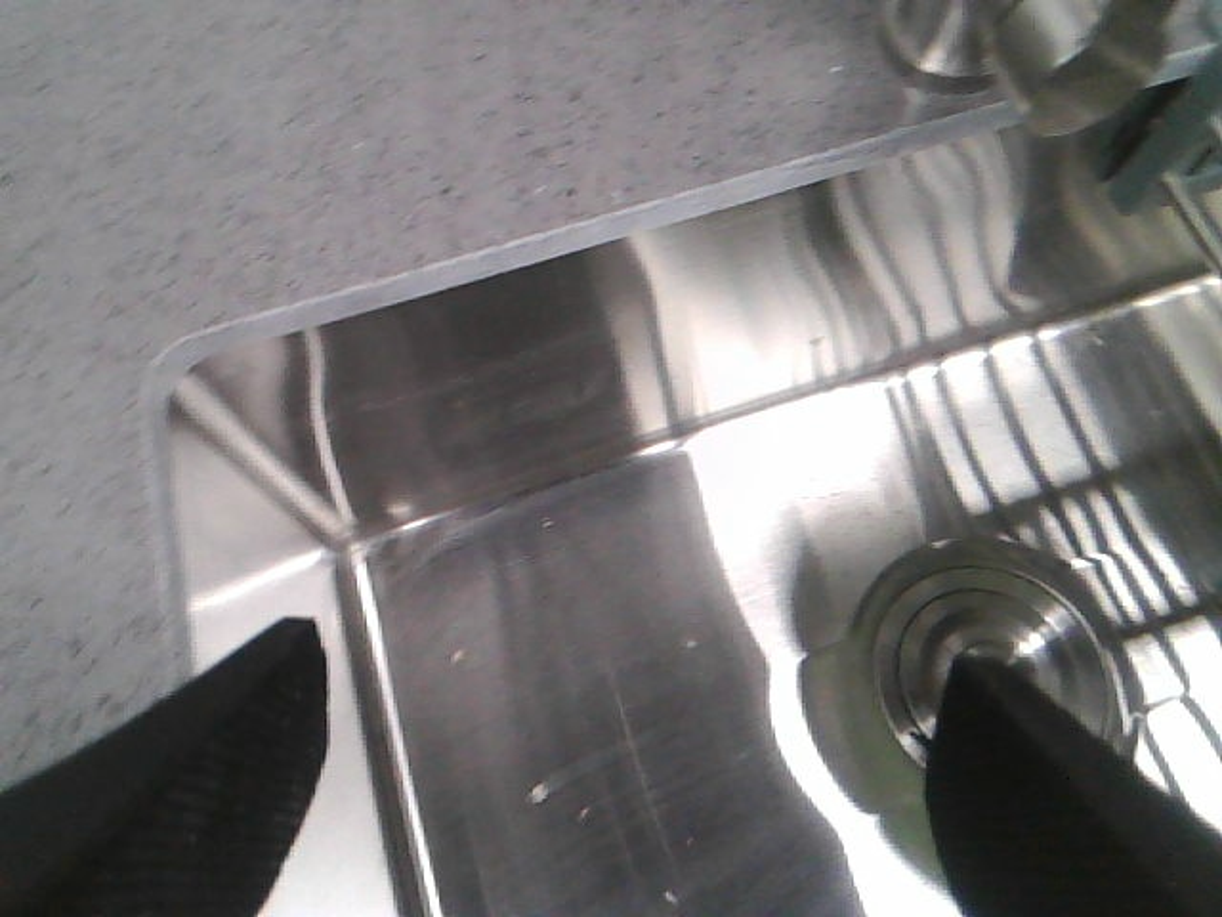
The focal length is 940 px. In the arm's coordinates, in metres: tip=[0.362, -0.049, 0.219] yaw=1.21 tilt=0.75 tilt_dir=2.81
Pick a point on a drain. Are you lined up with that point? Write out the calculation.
Drain: at (999, 600)
Going straight down, the gripper lands at: (588, 748)
Offset right in the picture ≈ 0.211 m
Offset up in the picture ≈ 0.074 m
Picture right, in the arm's axes = (cos(yaw), sin(yaw)) = (cos(1.21), sin(1.21)) = (0.353, 0.936)
Picture up, in the arm's axes = (-sin(yaw), cos(yaw)) = (-0.936, 0.353)
Move = offset right · picture right + offset up · picture up = 0.211 · (0.353, 0.936) + 0.074 · (-0.936, 0.353) = (0.005, 0.224) m
New position = tip + move = (0.362, -0.049) + (0.005, 0.224) = (0.367, 0.175) m
Distance to move = √(0.005² + 0.224²) = 0.224 m
Lined up (within 0.02 m)? 0.224 ≥ 0.02, so no
